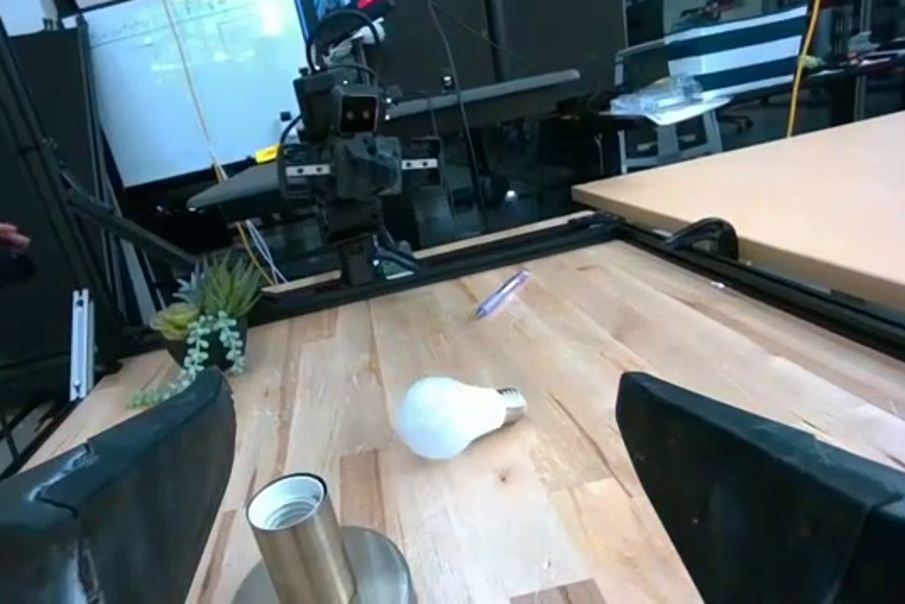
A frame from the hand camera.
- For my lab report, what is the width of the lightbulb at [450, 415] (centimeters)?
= 5
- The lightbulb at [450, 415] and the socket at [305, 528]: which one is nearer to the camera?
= socket
